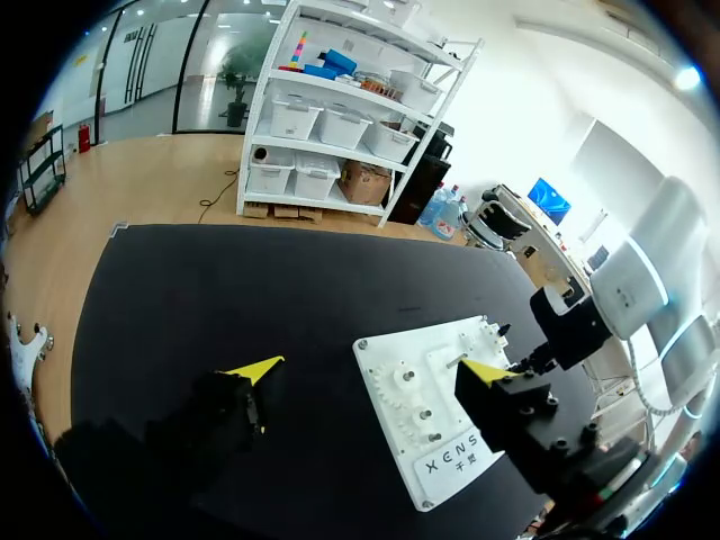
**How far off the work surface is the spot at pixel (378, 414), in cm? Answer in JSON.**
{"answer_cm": 0.0}

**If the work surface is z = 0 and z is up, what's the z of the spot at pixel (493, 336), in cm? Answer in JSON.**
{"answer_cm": 2.7}

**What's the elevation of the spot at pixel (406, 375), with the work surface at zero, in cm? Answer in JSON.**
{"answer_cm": 1.6}

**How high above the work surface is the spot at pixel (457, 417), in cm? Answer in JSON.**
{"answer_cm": 1.5}

